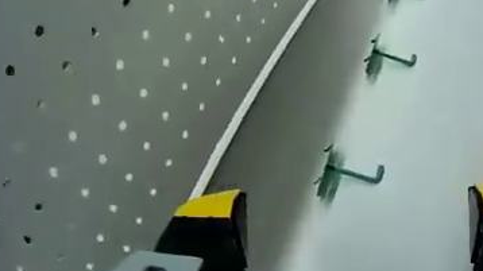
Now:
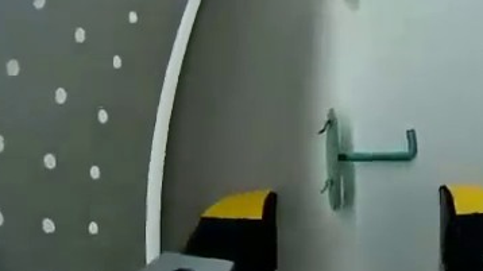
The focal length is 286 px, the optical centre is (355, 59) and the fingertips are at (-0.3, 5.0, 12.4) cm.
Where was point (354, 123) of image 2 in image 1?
[347, 155]
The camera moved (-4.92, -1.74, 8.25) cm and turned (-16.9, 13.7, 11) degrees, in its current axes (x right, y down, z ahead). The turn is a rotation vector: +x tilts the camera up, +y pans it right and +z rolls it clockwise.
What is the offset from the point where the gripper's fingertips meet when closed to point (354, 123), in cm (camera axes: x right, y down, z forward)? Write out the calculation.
In image 1: (347, 155)
Lens distortion: small
With the camera's turn undone = (347, 155) rotated by (16.9, -13.7, -11) degrees = (289, 75)
Shift in x = 289 - 354 = -65 px
Pixels from centre = 289 - 355 = -66 px
Depth = (focal length × move right - pixels from centre × move ahead) / shift = (286 × (-4.92) - (-66) × 8.25) / (-65) = (-1407.12 - (-544.5)) / (-65) = -862.62 / (-65) = 13.3 cm
Right of the camera = (x - centre x) × depth / focal length = (354 - 355) × 13.3 / 286 = 0.0 cm
Down from the camera = (y - centre y) × depth / focal length = (123 - 59) × 13.3 / 286 = 3.0 cm
From the fingertips = (right, down, depth) - fingertips = (0.0, 3.0, 13.3) - (-0.3, 5.0, 12.4) = (0.3, -2.0, 0.9) cm
Is that point where the fingertips would close? no
